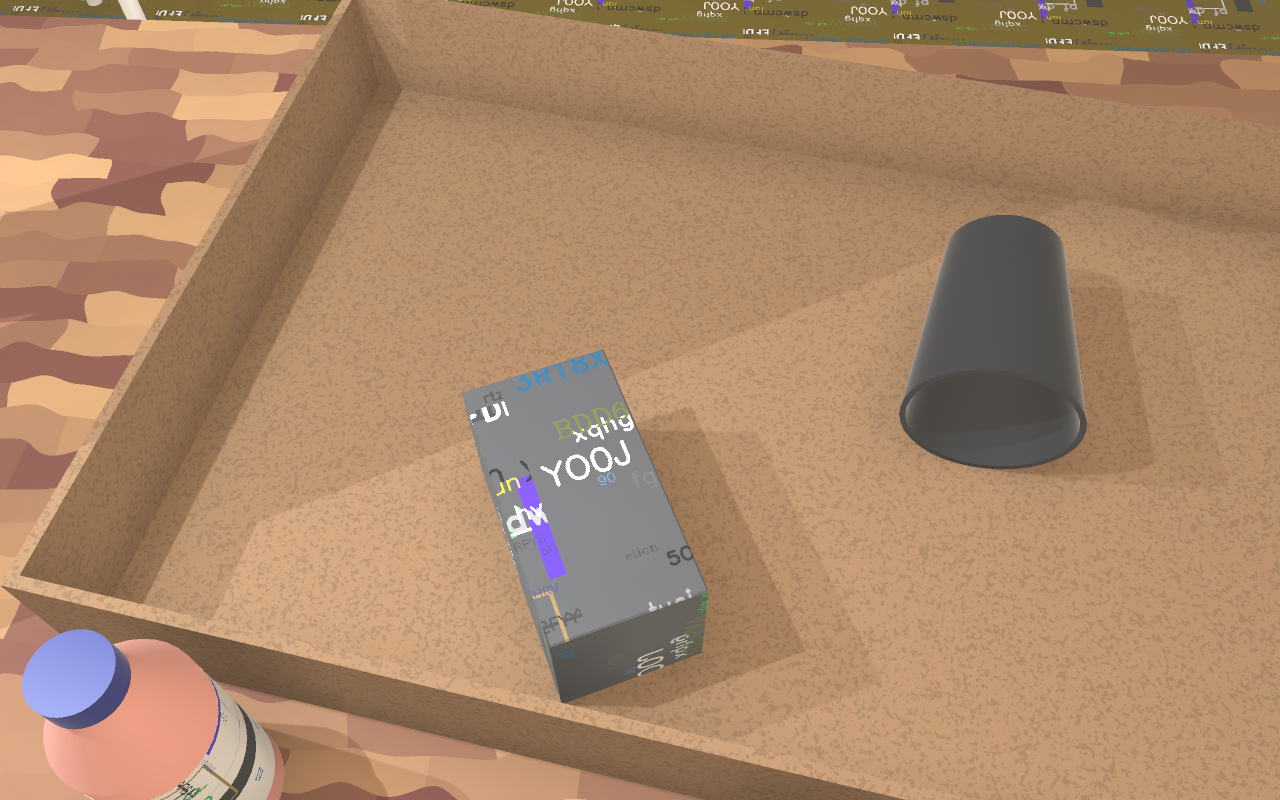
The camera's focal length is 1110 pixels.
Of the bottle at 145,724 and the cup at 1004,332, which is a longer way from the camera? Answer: the cup
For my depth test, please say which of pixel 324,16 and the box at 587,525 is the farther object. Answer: pixel 324,16
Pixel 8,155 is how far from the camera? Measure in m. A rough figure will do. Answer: approx. 0.71 meters
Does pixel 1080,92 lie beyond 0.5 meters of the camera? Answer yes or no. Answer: yes
